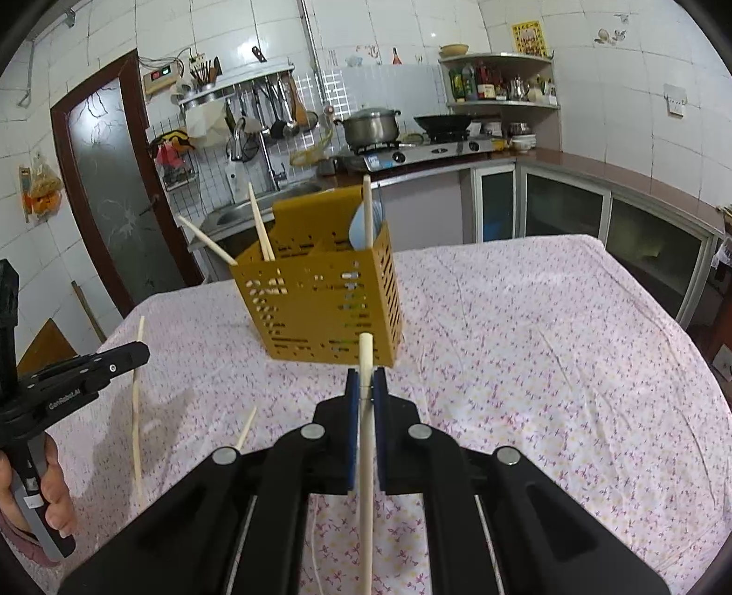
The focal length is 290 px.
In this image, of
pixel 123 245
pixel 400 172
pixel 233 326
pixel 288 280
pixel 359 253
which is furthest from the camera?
pixel 123 245

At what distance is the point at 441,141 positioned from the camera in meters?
1.192

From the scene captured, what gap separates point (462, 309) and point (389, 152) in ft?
3.037

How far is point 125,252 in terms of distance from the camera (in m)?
1.199

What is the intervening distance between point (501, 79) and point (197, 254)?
2.142 meters

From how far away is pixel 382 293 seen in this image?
9.75 inches

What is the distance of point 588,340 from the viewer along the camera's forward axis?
0.793 ft

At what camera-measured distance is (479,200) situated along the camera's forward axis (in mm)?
1227

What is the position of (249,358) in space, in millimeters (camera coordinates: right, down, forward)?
(-145, 76, 332)

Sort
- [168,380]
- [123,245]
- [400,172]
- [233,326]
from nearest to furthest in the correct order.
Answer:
[168,380], [233,326], [400,172], [123,245]

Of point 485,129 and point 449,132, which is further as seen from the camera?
point 485,129

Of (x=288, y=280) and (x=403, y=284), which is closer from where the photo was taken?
(x=288, y=280)

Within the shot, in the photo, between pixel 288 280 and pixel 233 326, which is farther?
pixel 233 326

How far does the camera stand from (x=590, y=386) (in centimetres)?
20.0

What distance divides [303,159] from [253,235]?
1.909ft

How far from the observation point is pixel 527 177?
1.189 metres

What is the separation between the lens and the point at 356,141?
3.718 ft

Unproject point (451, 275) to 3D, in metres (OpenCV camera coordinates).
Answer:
(0.121, -0.032, 0.395)

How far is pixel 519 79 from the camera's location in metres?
1.159

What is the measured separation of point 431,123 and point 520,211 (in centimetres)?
64.5

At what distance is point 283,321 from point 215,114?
125.5 centimetres

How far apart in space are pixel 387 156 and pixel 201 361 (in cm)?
100.4

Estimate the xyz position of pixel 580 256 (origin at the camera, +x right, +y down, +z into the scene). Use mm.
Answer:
(353, -69, 372)
